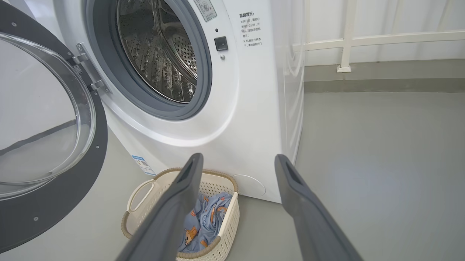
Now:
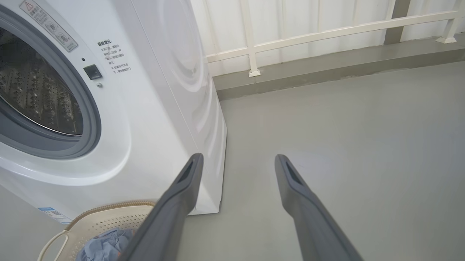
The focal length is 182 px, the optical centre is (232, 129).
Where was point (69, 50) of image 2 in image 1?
[206, 20]
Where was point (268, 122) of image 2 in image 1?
[352, 126]
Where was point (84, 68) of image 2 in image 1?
[215, 39]
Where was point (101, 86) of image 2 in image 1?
[224, 58]
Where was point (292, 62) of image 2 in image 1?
[392, 62]
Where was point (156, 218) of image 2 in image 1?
on the gripper
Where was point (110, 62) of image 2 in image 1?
[244, 34]
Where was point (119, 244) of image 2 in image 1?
[196, 204]
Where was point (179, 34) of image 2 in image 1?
[295, 16]
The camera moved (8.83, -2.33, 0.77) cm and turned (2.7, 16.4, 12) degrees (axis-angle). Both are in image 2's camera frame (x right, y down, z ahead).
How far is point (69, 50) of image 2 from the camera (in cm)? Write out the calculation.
Match in image 1: (206, 20)
Lens distortion: too large to triangulate
Depth by eye ≈ 26.4 cm
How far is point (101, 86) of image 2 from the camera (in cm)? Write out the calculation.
Match in image 1: (224, 58)
Lens distortion: small
Without the rotation = (224, 58) rotated by (-2.7, -16.4, -12) degrees = (156, 72)
Parallax in x = 156 - 101 = 55 px
Pixels from centre = 156 - 232 = -76 px
Depth = (focal length · move right - pixels from centre · move ahead) / parallax = (182 · 8.83 - (-76) · 0.77) / 55 = (1607.06 - (-58.52)) / 55 = 1665.58 / 55 = 30.3 cm
